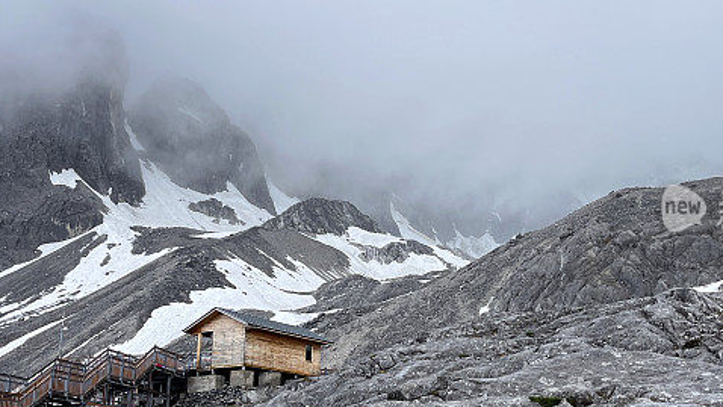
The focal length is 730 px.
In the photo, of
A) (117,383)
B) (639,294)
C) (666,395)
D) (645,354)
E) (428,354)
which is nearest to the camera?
(666,395)

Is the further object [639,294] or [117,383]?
[639,294]

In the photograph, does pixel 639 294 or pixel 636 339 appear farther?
pixel 639 294

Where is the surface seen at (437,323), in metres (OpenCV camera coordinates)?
(8.02, 12.52, 76.35)

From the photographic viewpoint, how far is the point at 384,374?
26499mm

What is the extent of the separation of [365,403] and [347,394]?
237 centimetres

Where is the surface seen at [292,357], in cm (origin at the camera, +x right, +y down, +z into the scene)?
(-427, 967, 4604)

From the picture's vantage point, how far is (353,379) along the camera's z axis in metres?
27.9

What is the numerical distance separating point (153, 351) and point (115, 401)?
4.09 m

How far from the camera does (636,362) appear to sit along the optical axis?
2149cm

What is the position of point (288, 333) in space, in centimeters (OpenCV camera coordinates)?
(-449, 804, 4543)

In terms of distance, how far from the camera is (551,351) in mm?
24800

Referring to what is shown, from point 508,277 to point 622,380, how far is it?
60.2 meters

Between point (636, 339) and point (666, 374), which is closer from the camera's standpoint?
point (666, 374)

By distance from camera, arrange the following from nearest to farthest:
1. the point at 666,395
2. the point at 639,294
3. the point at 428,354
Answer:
the point at 666,395 → the point at 428,354 → the point at 639,294

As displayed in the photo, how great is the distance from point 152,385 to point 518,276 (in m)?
44.2

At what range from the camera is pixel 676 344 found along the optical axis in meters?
30.3

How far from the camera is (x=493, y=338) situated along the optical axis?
3219cm

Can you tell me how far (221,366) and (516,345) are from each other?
855 inches

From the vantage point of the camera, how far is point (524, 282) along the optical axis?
246 ft

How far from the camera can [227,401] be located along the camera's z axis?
42921mm

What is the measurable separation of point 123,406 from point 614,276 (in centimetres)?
4734

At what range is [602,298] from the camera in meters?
67.1
